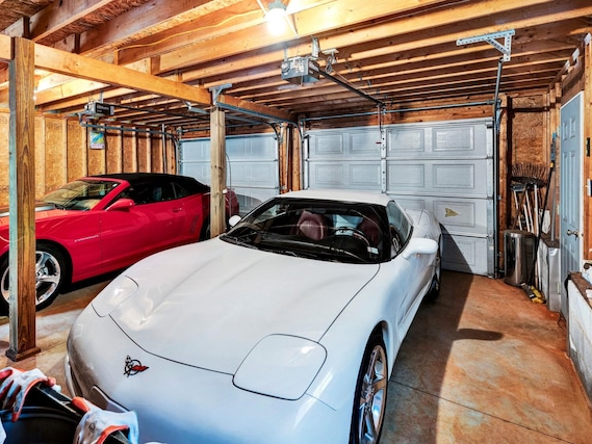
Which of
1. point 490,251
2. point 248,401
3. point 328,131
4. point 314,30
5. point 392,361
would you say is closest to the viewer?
point 248,401

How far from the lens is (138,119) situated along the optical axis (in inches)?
309

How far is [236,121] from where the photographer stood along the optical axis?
769 centimetres

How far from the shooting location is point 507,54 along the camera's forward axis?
117 inches

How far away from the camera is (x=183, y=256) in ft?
8.06

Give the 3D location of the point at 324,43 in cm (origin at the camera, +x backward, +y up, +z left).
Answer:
(-334, 177, -28)

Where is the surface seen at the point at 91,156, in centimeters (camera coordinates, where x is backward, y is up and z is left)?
(-778, 148, 463)

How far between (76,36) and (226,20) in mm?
1748

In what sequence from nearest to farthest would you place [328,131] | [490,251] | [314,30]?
[314,30] < [490,251] < [328,131]

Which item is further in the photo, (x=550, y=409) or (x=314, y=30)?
(x=314, y=30)

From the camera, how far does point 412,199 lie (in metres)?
5.80

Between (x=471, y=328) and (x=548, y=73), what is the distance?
332 centimetres

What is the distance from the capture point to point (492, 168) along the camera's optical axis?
5055mm

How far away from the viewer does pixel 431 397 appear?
227 centimetres

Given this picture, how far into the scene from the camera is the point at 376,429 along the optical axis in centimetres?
178

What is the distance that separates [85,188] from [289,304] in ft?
13.8

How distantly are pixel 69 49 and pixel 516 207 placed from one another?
600cm

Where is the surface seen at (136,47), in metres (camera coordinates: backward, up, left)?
(-3.67, 1.87, 1.70)

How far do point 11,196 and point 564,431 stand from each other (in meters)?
4.14

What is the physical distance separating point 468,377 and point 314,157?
16.4ft

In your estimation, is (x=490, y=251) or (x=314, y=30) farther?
(x=490, y=251)

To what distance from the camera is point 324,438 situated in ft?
4.01
